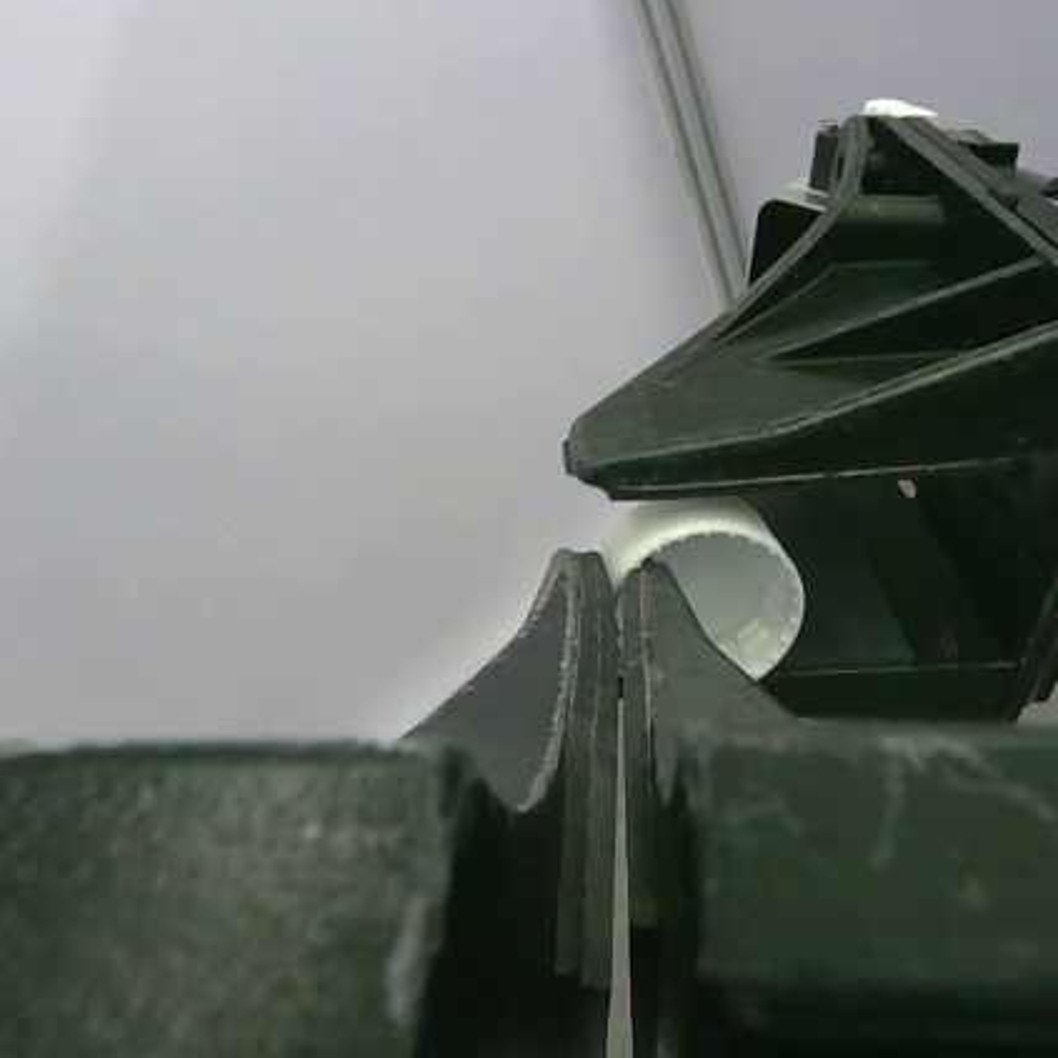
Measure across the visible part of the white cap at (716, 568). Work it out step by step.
Real size: about 3.2 cm
Endpoints: (632, 513), (799, 624)
Size in pixels = sqrt((799 - 632)^2 + (624 - 513)^2) = 201 px
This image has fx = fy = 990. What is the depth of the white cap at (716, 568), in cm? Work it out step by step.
Distance = focal length * real size / size in pixels = 990 * 3.2 / 201 = 15.8 cm
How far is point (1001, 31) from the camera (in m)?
0.645
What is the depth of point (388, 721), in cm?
77.2
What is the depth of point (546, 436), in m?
0.843
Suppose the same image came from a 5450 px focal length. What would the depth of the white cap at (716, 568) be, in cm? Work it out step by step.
Distance = focal length * real size / size in pixels = 5450 * 3.2 / 201 = 86.8 cm
